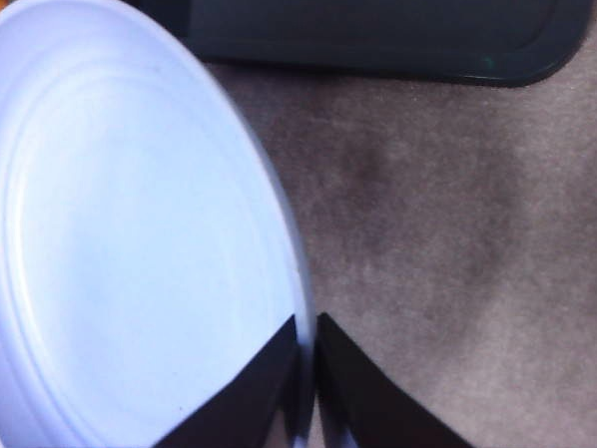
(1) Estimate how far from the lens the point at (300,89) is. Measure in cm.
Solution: It's 23 cm away.
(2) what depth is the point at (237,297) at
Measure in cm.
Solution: 15 cm from the camera.
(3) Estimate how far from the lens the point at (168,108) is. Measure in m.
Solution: Around 0.15 m.
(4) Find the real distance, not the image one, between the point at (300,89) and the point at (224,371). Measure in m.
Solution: Somewhere around 0.14 m.
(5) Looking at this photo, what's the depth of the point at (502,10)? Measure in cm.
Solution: 18 cm from the camera.
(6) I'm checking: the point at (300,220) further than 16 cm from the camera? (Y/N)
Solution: Y.
